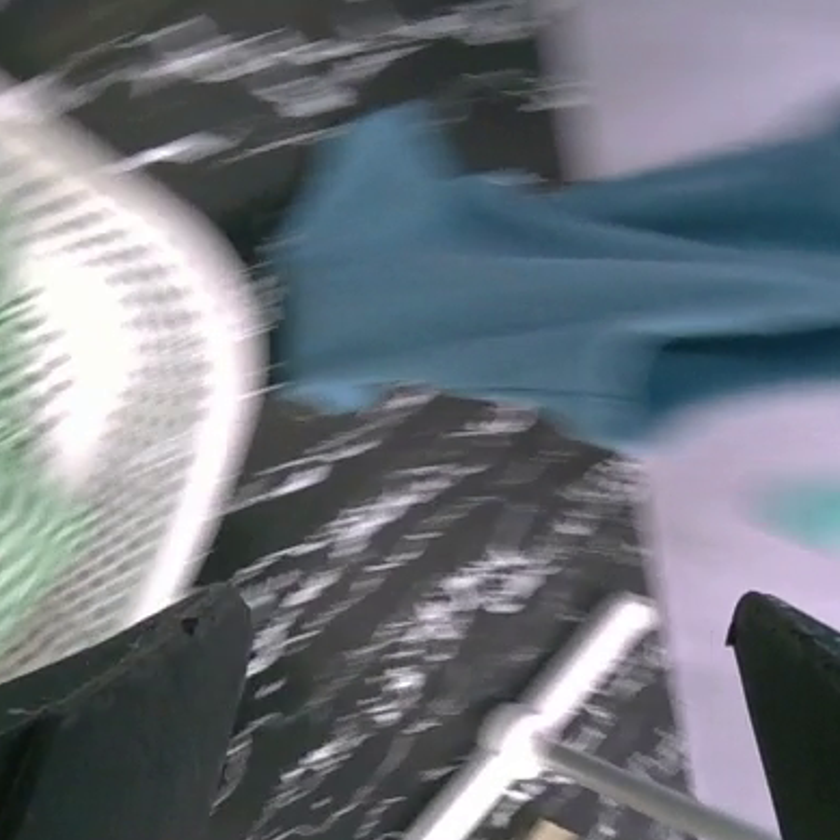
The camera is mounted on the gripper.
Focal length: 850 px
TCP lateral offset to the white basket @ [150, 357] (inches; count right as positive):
-7
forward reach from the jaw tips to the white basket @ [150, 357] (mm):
233
